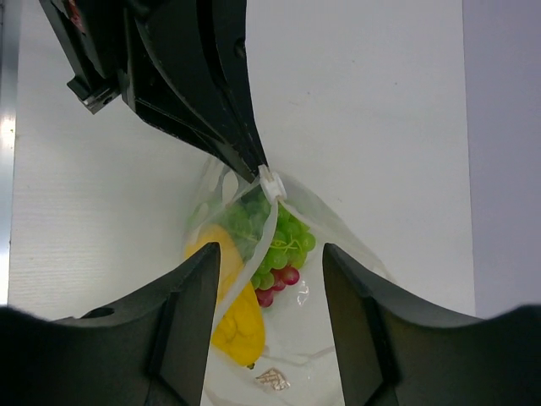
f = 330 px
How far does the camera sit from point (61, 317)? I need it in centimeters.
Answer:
Somewhere near 33.0 cm.
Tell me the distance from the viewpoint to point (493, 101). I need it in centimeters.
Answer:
Somewhere near 59.0 cm.
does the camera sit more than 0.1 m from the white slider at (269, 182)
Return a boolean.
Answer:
True
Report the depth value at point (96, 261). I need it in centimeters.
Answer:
Maybe 34.8 cm.
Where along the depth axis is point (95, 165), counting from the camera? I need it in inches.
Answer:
Its depth is about 13.8 in.
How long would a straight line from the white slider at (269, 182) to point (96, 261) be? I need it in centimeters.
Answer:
~26.2 cm
